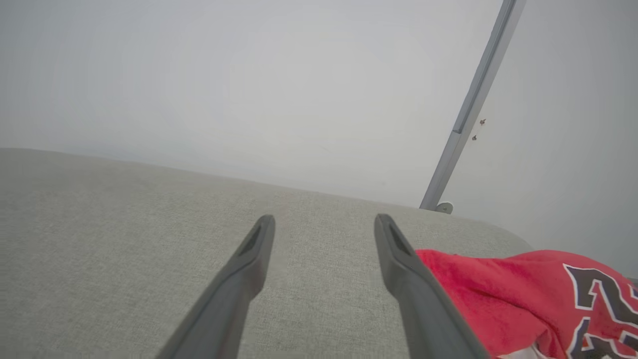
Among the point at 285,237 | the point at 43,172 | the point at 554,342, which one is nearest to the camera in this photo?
the point at 554,342

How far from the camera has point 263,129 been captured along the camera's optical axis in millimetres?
555

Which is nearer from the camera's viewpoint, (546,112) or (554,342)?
(554,342)

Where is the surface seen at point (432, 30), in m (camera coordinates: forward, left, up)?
(0.437, -0.207, 0.270)

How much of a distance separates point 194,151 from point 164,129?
8.0cm

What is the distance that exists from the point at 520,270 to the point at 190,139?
2.062 ft

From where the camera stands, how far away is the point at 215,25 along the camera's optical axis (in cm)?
45.0

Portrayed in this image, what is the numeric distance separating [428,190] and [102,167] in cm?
69.5

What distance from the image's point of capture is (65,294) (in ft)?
0.707

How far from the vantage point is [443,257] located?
0.258 metres

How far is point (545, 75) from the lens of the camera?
506 mm

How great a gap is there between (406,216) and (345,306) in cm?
21.2

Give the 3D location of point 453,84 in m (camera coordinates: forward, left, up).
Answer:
(0.482, -0.267, 0.189)

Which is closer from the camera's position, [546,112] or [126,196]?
[126,196]

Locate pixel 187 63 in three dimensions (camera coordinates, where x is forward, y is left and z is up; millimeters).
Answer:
(489, 264, 234)

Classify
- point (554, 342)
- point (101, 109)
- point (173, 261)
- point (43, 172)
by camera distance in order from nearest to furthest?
point (554, 342) → point (173, 261) → point (43, 172) → point (101, 109)

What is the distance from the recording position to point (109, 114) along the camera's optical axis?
0.545 m

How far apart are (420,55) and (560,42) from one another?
30.1 centimetres

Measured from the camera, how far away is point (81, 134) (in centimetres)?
57.2

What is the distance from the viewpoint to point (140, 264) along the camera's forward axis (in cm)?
25.3

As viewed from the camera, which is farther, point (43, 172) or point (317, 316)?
point (43, 172)

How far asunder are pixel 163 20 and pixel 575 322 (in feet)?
2.307

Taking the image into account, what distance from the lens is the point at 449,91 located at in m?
0.490
